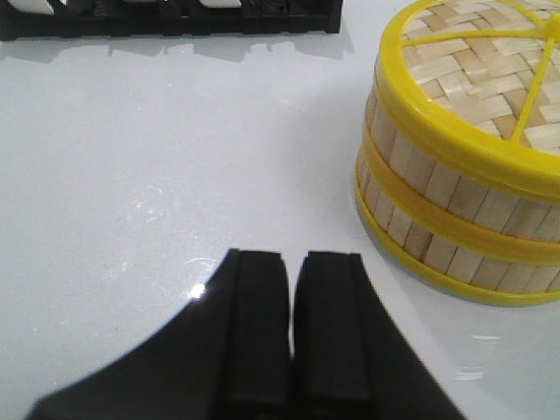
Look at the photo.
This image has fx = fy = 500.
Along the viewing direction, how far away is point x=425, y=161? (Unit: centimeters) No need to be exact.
32

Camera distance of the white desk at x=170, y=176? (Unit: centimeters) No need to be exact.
45

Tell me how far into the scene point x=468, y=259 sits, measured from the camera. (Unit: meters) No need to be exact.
0.35

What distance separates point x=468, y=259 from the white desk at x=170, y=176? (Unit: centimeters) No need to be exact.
26

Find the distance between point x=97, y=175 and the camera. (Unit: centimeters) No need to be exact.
45

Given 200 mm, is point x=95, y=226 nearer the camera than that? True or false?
False

